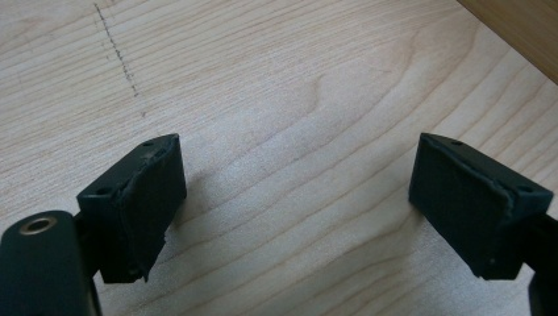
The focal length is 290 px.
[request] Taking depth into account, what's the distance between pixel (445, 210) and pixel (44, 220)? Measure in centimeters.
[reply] Straight line: 9.6 centimeters.
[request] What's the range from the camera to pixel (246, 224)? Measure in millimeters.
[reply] The camera is 96 millimeters from pixel (246, 224).
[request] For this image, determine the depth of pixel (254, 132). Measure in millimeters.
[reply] Roughly 110 millimeters from the viewpoint.
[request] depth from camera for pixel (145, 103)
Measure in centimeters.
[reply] Estimated at 11.5 centimeters.
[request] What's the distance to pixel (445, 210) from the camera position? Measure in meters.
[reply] I'd say 0.077 meters.
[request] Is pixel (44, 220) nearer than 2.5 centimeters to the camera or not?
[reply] nope
